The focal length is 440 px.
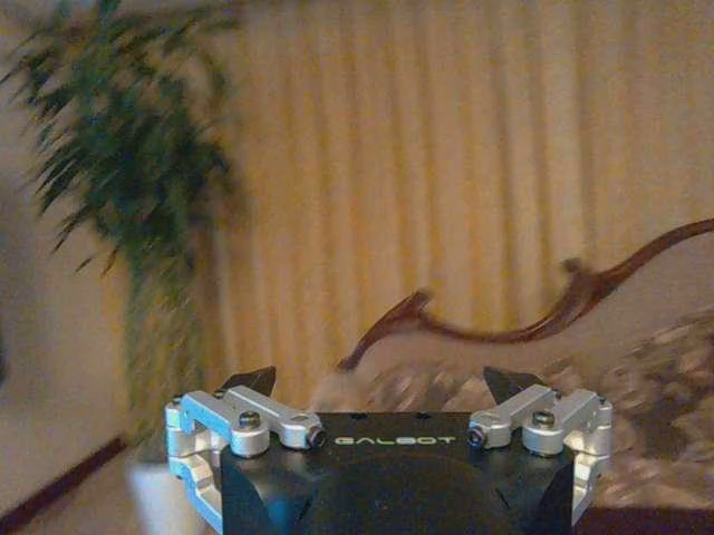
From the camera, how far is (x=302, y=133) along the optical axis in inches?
87.24

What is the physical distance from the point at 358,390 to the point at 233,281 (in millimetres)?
1102

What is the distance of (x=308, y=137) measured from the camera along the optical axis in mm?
2215

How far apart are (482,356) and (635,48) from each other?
5.231ft

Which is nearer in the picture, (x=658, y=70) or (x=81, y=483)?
(x=658, y=70)

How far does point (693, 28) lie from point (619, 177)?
69.6 centimetres

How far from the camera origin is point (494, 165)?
2.08 meters

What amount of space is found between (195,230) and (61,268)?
72.3 centimetres

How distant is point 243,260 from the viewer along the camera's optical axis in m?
2.33

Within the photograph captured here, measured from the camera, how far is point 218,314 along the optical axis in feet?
7.78

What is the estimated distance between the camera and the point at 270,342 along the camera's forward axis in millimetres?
2354

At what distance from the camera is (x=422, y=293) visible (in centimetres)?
168.4

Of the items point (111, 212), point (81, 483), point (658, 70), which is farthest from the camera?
point (81, 483)

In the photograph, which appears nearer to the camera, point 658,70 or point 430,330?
point 430,330

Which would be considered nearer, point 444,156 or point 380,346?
point 380,346

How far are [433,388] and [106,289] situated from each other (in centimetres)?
196.9

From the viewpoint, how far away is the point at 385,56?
2116 millimetres

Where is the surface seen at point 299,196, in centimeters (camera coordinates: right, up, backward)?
(-30.6, 39.5, -225.8)

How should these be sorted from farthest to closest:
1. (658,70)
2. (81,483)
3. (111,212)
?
1. (81,483)
2. (658,70)
3. (111,212)

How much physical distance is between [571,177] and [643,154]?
35.7 cm

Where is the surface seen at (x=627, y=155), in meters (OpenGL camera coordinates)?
(1.247, 0.550, -2.025)

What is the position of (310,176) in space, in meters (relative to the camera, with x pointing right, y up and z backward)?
(-0.247, 0.494, -2.236)

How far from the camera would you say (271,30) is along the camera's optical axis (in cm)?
218.8
